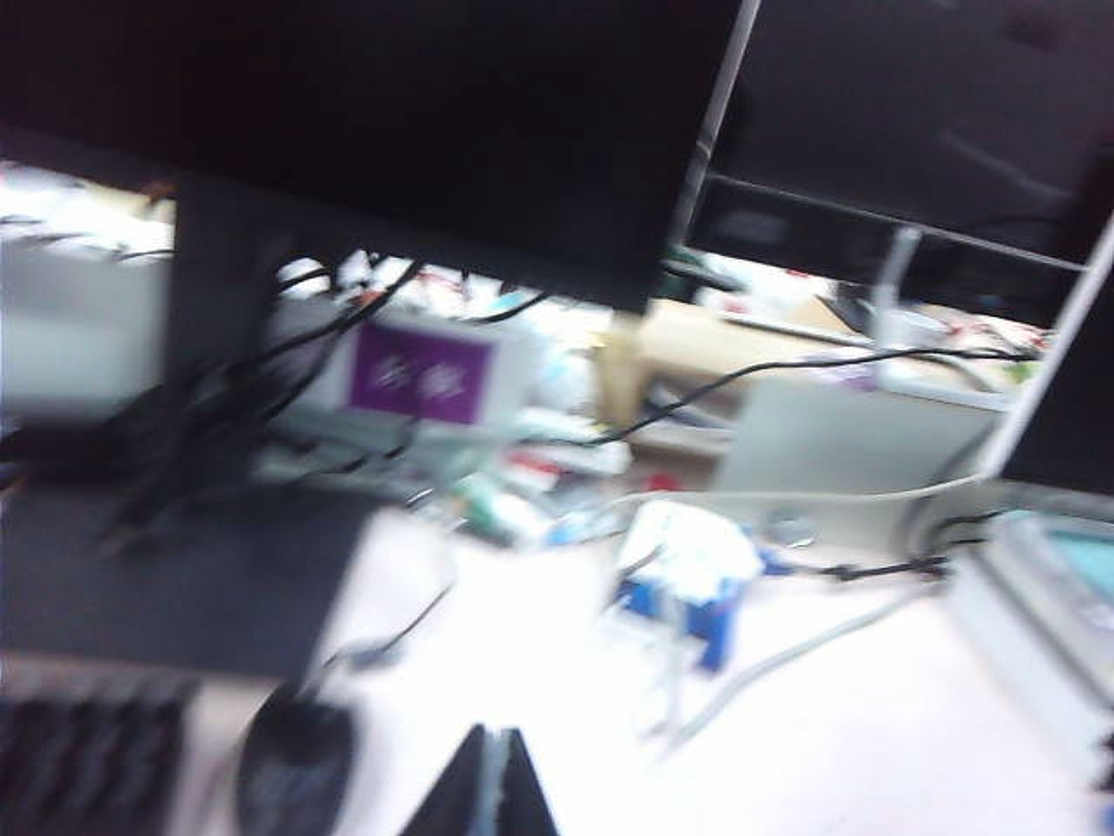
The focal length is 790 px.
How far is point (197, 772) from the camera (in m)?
0.426
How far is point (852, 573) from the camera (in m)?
0.726
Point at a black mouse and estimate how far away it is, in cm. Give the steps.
Position in the image: (300, 744)
Opposite edges: (240, 755), (349, 777)
Apparent size = sqrt((349 - 240)^2 + (777 - 755)^2) = 111 px
Actual size: about 5.6 cm
Distance = focal length * actual size / apparent size = 790 * 5.6 / 111 = 39.9 cm
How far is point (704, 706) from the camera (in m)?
0.557
